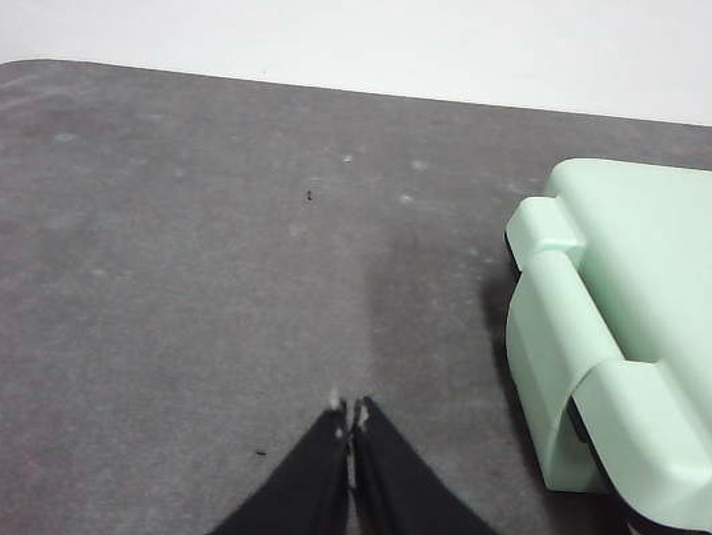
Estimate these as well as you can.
Q1. Could you tell me how far apart point (391,462) and the grey table at (157,260) really are? Answer in metres. Answer in a sentence.
A1. The estimated distance from the grey table at (157,260) to point (391,462) is 0.300 m.

Q2. I'd like the distance from the camera to the grey table at (157,260). Answer in metres. Answer in a sentence.
A2. Looking through the camera, the grey table at (157,260) is about 0.363 m away.

Q3. How much distance separates the camera from point (445,172)? Answer in metres. Tell me briefly.
A3. Measured from the camera, point (445,172) is 0.521 m away.

Q4. Report the depth value at point (365,104). Answer in metres. Tell me briefly.
A4. The range from the camera to point (365,104) is 0.652 m.

Q5. Work out how far point (333,238) is from the camera's viewpoint. Answer in metres. Answer in a sentence.
A5. From where the picture was taken, point (333,238) is about 0.406 m away.

Q6. What's the depth of point (579,5) in this frame? Answer in metres. Tell me briefly.
A6. The scene depth at point (579,5) is 0.635 m.

